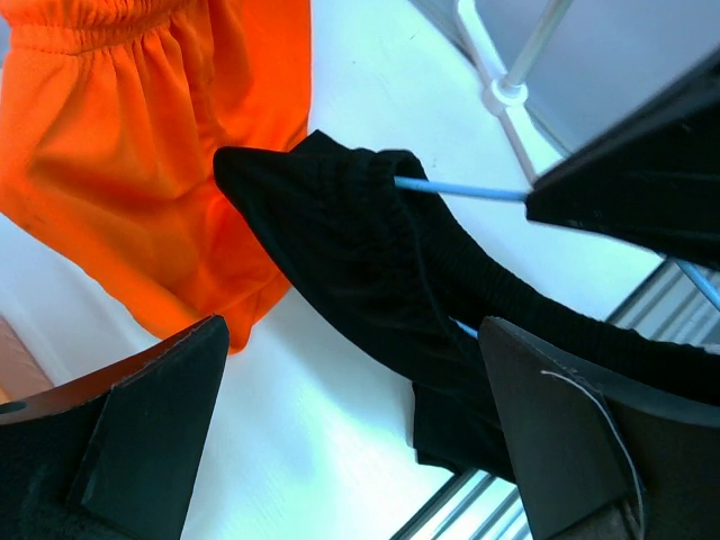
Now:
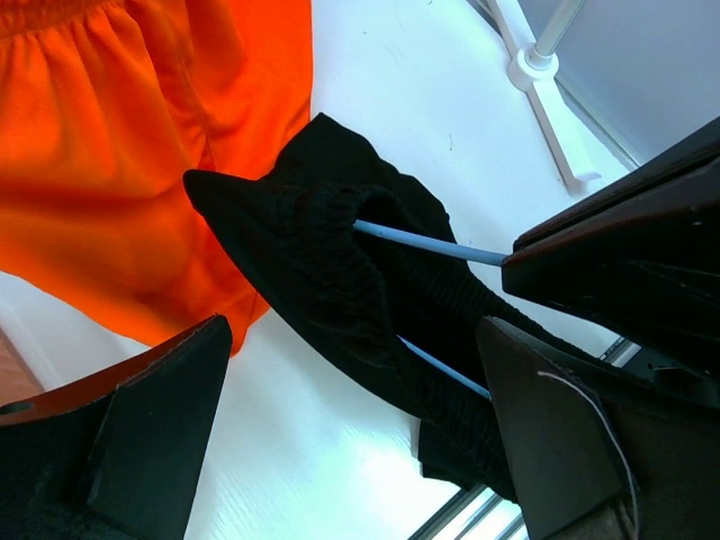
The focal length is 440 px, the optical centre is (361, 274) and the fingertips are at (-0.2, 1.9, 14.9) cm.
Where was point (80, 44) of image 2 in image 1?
[137, 59]
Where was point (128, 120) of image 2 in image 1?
[165, 127]
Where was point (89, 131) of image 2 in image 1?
[138, 133]
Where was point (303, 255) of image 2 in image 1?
[338, 213]
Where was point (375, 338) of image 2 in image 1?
[400, 293]
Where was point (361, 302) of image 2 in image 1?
[395, 250]
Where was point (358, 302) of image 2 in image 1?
[391, 251]
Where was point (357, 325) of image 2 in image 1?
[382, 281]
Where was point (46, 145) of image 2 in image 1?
[108, 143]
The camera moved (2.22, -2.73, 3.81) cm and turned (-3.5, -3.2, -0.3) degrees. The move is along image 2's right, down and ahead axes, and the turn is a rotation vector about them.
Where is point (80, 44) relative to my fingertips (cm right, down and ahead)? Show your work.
In image 1: (137, 59)
Lens distortion: small
With the camera's turn undone = (137, 59) rotated by (3.5, 3.2, 0.3) degrees = (162, 30)
Parallax in x = 162 − 80 = 82 px
Pixels from centre = 162 − 361 = -199 px
Depth = (focal length × move right − pixels from centre × move ahead) ÷ parallax = (440 × 2.22 − (-199) × 3.81) ÷ 82 = (976.8 − (-758.19)) ÷ 82 = 1734.99 ÷ 82 = 21.2 cm
Right of the camera ≈ -13.7 cm
Down from the camera ≈ -11.2 cm
From the fingertips = (right, down, depth) − fingertips = (-13.7, -11.2, 21.2) − (-0.2, 1.9, 14.9) = (-13.5, -13.1, 6.3) cm
Between the fingers? no
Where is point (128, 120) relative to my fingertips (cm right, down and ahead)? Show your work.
In image 1: (165, 127)
Lens distortion: small
With the camera's turn undone = (165, 127) rotated by (3.5, 3.2, 0.3) degrees = (191, 99)
Parallax in x = 191 − 128 = 63 px
Pixels from centre = 191 − 361 = -170 px
Depth = (focal length × move right − pixels from centre × move ahead) ÷ parallax = (440 × 2.22 − (-170) × 3.81) ÷ 63 = (976.8 − (-647.7)) ÷ 63 = 1624.5 ÷ 63 = 25.8 cm
Right of the camera ≈ -13.9 cm
Down from the camera ≈ -9.1 cm
From the fingertips = (right, down, depth) − fingertips = (-13.9, -9.1, 25.8) − (-0.2, 1.9, 14.9) = (-13.7, -11.0, 10.9) cm
Between the fingers? no
